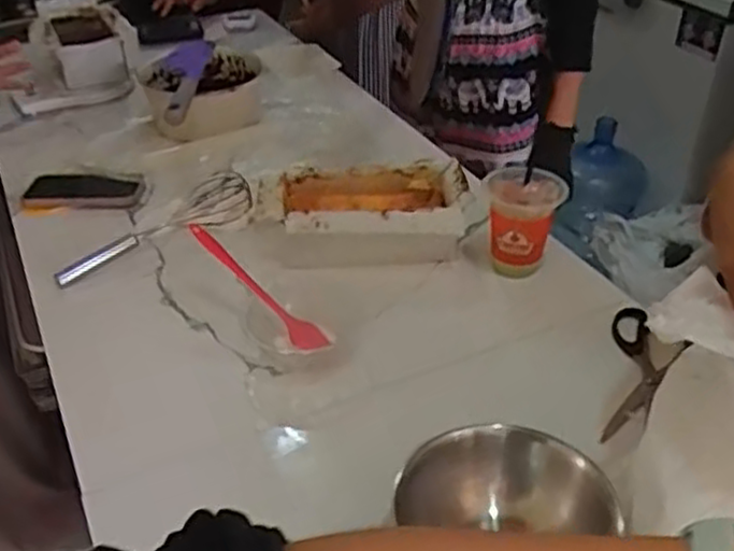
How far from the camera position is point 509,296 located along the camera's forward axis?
2.866 ft

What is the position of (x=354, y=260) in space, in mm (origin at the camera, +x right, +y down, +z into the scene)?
(-15, -17, 923)

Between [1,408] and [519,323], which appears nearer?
[519,323]

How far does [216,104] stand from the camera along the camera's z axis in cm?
118.6

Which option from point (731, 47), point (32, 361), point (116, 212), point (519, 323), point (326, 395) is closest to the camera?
point (326, 395)

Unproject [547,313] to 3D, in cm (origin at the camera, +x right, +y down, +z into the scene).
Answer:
(19.3, 4.1, 83.9)

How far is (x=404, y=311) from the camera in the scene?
33.97 inches

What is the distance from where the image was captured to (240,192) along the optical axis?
1.006m

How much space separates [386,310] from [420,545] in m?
0.561

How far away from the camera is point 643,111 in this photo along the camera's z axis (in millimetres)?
2030

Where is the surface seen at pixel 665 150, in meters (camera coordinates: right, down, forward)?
(0.778, -0.326, 2.045)

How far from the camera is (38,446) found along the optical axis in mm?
1413

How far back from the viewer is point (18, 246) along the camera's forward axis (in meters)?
1.064

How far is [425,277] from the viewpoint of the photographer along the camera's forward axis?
924 mm

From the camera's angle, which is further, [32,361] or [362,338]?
[32,361]

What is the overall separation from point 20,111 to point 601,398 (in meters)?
1.041

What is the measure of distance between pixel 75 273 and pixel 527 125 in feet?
2.407

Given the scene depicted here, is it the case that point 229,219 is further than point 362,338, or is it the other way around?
point 229,219

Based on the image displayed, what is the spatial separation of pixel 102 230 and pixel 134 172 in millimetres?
103

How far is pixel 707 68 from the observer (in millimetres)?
1929

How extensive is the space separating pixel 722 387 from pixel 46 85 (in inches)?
45.02

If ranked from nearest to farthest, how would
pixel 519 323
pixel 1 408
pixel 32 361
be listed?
pixel 519 323
pixel 32 361
pixel 1 408

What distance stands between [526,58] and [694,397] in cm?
78.3
